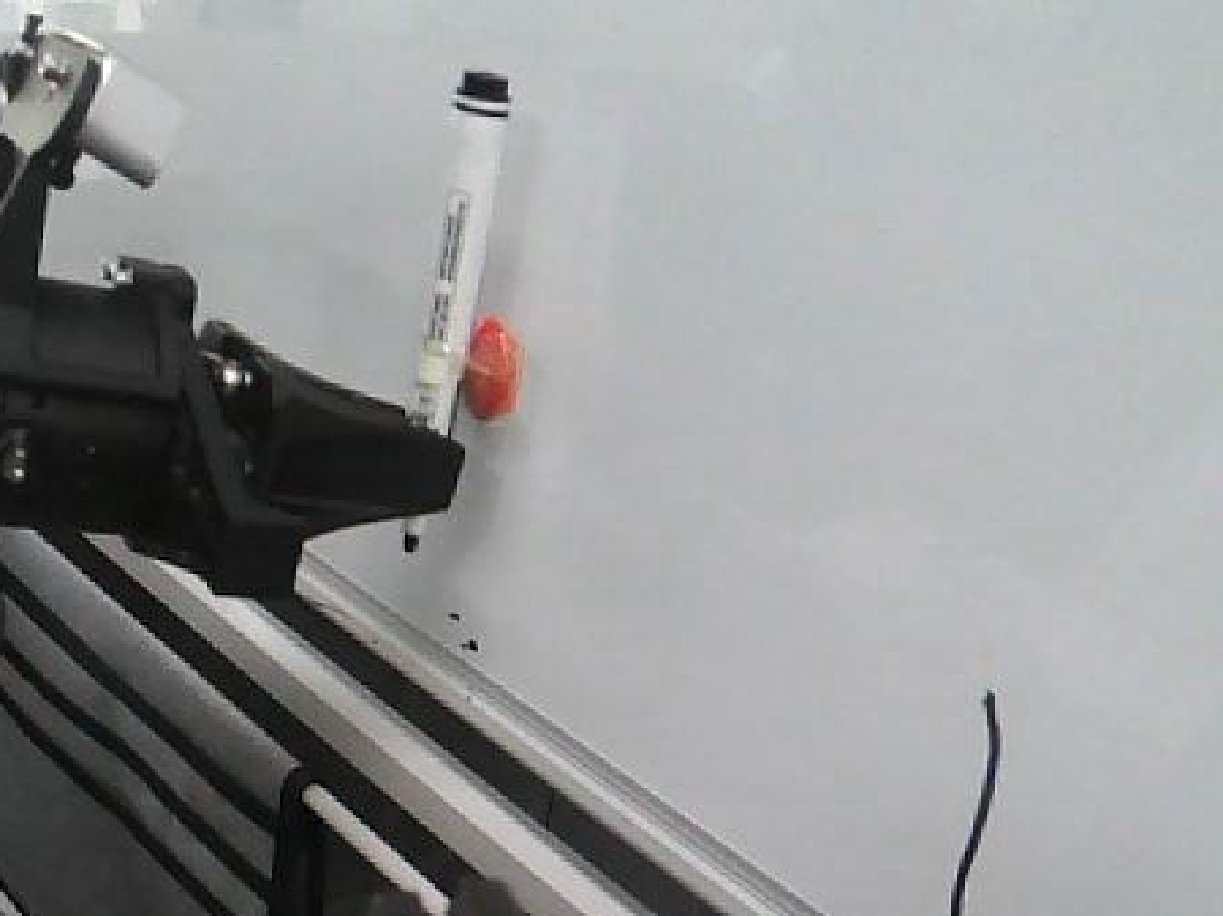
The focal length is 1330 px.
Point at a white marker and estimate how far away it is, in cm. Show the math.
Location: (482, 96)
Edge pixels: (437, 429), (486, 74)
Size in the image = √((486 − 437)² + (429 − 74)²) = 358 px
Actual size ≈ 9.6 cm
Depth = focal length × actual size ÷ size in the image = 1330 × 9.6 ÷ 358 = 35.7 cm
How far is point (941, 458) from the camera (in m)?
0.298
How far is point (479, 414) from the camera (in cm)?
40.1
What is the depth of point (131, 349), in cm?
32.1
